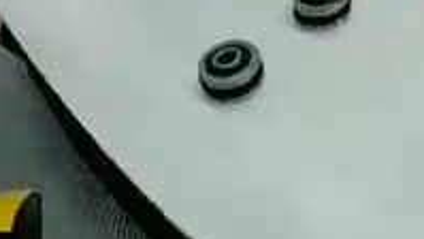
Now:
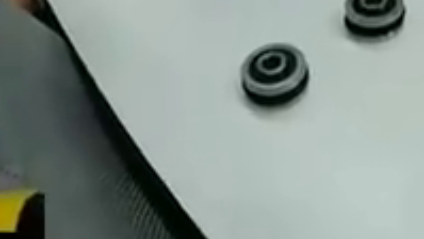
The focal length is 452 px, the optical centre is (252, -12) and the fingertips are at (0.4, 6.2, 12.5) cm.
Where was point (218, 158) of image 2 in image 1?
[184, 152]
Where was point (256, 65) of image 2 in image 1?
[212, 61]
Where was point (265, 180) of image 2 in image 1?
[230, 166]
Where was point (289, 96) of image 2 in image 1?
[245, 88]
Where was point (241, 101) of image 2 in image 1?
[200, 96]
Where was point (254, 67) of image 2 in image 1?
[210, 63]
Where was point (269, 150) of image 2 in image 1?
[231, 142]
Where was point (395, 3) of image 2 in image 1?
out of view
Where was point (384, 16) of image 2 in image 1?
[331, 4]
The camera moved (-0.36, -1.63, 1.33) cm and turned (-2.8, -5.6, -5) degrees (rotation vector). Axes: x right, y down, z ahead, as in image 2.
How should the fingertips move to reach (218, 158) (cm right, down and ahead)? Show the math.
Match in image 1: (184, 152)
Lens distortion: large, but it mostly cancels out here
Without the rotation = (184, 152) rotated by (2.8, 5.6, 5) degrees = (217, 121)
Parallax in y = 121 - 158 = -37 px
Pixels from centre = 121 - (-12) = 133 px
Depth = (focal length · move down - pixels from centre · move ahead) / parallax = (452 · (-1.63) - 133 · 1.33) / (-37) = (-736.76 - 176.89) / (-37) = -913.65 / (-37) = 24.7 cm
Right of the camera ≈ -2.0 cm
Down from the camera ≈ 9.8 cm
Offset = (right, down, depth) - fingertips = (-2.0, 9.8, 24.7) - (0.4, 6.2, 12.5) = (-2.4, 3.6, 12.2) cm
Between the fingers? no
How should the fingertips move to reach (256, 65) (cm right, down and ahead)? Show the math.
Match in image 1: (212, 61)
Lens distortion: small
Without the rotation = (212, 61) rotated by (2.8, 5.6, 5) degrees = (251, 36)
Parallax in y = 36 - 65 = -29 px
Pixels from centre = 36 - (-12) = 48 px
Depth = (focal length · move down - pixels from centre · move ahead) / parallax = (452 · (-1.63) - 48 · 1.33) / (-29) = (-736.76 - 63.84) / (-29) = -800.6 / (-29) = 27.6 cm
Right of the camera = (x - centre x) · depth / focal length = (256 - 252) · 27.6 / 452 = 0.2 cm
Down from the camera = (y - centre y) · depth / focal length = (65 - (-12)) · 27.6 / 452 = 4.7 cm
Offset = (right, down, depth) - fingertips = (0.2, 4.7, 27.6) - (0.4, 6.2, 12.5) = (-0.2, -1.5, 15.1) cm
Between the fingers? no
